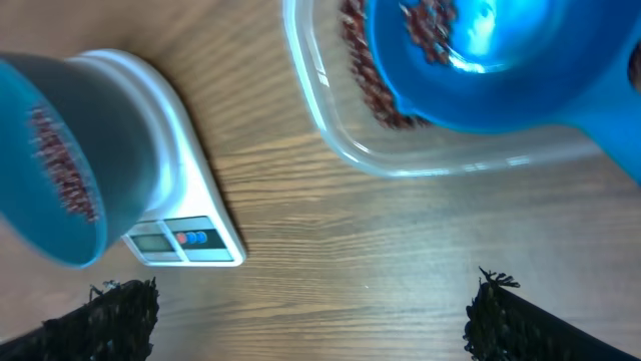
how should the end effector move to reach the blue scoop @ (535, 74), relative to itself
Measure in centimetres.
9.2 cm to the right, then 5.5 cm up, then 7.1 cm forward.
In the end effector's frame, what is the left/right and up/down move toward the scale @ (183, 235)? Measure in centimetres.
13.5 cm to the left, then 11.4 cm down.
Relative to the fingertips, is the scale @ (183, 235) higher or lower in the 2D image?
Higher.
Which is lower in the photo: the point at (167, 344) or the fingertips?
The point at (167, 344).
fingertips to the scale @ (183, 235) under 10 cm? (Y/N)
N.
